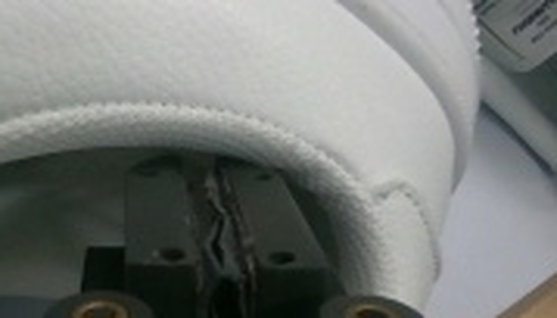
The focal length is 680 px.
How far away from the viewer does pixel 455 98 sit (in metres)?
0.143

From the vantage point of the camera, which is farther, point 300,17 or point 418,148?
point 418,148

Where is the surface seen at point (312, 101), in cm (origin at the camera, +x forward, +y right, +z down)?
(10.0, 0.4, -0.8)

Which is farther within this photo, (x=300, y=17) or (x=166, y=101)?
(x=300, y=17)

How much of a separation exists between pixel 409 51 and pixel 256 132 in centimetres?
4.9

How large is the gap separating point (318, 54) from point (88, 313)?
61 millimetres

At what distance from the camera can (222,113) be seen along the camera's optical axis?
9.2 centimetres

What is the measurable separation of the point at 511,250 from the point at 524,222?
22 millimetres

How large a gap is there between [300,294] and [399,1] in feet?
0.230

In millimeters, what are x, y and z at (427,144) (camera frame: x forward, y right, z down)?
(135, 27, -2)

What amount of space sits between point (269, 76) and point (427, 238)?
0.142 feet

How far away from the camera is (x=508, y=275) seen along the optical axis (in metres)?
0.266

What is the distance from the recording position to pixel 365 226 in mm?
103

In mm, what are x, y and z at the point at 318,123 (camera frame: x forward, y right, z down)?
(100, 5, -5)

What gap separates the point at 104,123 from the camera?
3.33 inches

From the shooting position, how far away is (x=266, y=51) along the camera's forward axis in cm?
9.7

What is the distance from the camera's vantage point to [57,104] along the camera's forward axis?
0.270ft

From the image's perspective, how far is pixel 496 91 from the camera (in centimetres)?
33.2

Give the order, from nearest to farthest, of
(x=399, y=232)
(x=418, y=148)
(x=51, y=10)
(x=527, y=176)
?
(x=51, y=10)
(x=399, y=232)
(x=418, y=148)
(x=527, y=176)

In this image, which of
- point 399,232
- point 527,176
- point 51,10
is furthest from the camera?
point 527,176

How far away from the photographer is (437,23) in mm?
141

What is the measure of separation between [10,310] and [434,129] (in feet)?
0.317

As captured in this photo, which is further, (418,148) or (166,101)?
(418,148)
